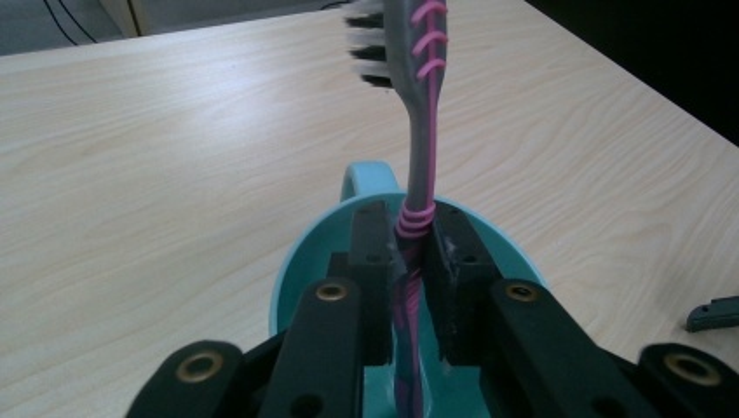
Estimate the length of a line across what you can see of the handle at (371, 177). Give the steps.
Physical size ≈ 2.0 cm
Endpoints: (344, 182), (392, 174)
Size in the image = √((392 − 344)² + (182 − 174)²) = 49 px
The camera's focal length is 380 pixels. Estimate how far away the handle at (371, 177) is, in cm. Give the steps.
Distance from the camera = focal length × physical size ÷ size in the image = 380 × 2.0 ÷ 49 = 15.5 cm
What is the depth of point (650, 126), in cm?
38.5
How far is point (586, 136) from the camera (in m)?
0.351
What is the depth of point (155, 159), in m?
0.241
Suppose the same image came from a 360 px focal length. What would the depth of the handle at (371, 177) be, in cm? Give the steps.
Distance from the camera = focal length × physical size ÷ size in the image = 360 × 2.0 ÷ 49 = 14.7 cm
